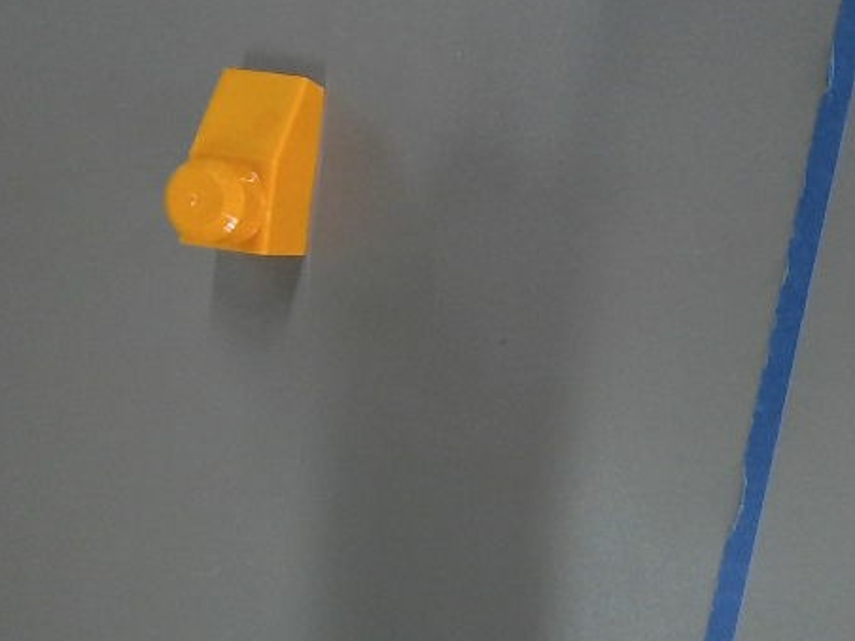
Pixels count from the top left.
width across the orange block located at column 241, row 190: 4.6 cm
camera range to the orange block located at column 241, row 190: 28.0 cm
